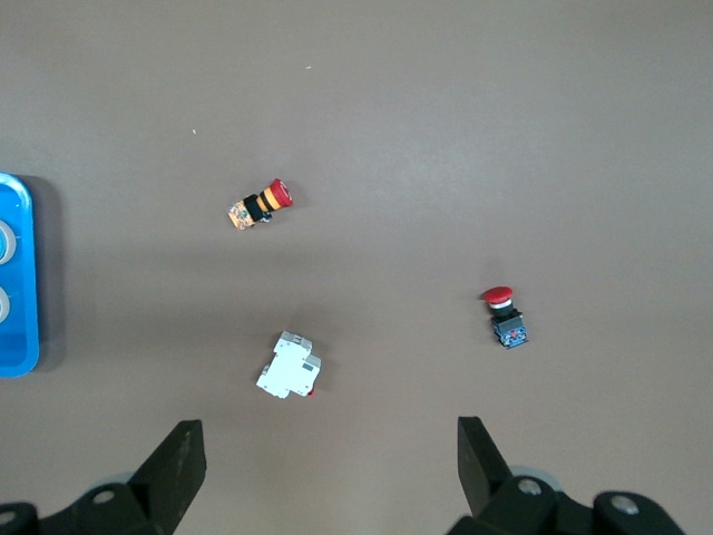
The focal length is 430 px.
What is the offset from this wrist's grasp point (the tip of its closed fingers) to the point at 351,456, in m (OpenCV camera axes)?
(0.000, 0.213, 0.462)

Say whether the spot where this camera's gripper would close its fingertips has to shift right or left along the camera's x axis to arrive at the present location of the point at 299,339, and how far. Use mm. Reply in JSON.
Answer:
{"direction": "left", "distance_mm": 70}

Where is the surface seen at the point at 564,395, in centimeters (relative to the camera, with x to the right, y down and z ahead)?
(29.7, 18.2, 62.0)

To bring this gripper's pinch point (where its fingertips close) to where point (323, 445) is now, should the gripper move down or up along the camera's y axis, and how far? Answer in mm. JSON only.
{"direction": "down", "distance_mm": 195}

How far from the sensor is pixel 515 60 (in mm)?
547

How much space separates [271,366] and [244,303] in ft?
0.304

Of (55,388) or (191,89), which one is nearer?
(191,89)

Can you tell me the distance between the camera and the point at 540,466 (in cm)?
63.7

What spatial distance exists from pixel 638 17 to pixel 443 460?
2.133ft

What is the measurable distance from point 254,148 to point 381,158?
0.540 ft

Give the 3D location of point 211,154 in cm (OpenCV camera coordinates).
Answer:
(-19.1, -14.8, 55.4)

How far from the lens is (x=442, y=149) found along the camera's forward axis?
1.842 ft

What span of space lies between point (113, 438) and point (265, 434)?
8.59 inches

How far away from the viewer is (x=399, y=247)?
1.904ft

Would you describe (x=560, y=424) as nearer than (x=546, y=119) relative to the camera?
No

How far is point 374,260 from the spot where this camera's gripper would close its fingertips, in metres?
0.426

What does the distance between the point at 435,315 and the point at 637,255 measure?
292mm

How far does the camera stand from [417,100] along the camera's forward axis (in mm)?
551

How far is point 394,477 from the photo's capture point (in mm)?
633

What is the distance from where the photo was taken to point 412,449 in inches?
24.68

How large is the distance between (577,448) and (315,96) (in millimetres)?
622

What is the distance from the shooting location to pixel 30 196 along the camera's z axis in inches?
20.77

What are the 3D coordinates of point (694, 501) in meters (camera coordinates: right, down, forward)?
(0.510, 0.352, 0.652)

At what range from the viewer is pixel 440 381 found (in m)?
0.612

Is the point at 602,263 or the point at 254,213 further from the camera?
the point at 602,263
